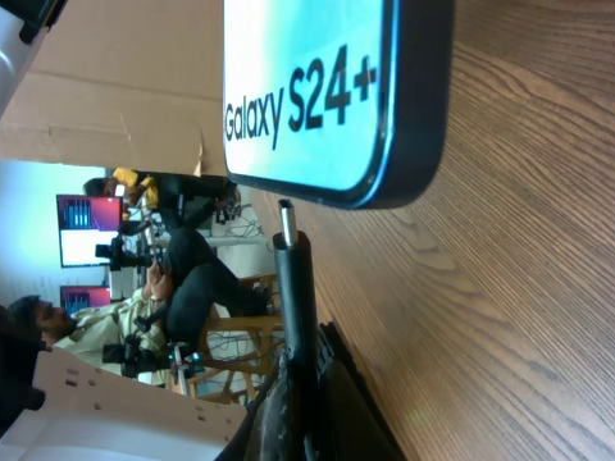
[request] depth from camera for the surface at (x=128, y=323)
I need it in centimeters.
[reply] I'd say 198.6 cm.
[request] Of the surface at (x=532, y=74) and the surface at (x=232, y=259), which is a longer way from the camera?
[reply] The surface at (x=232, y=259) is further.
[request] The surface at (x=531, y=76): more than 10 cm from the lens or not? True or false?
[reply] True.
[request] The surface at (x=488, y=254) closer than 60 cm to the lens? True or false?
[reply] True.
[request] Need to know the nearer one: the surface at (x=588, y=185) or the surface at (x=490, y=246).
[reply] The surface at (x=588, y=185) sits closer.
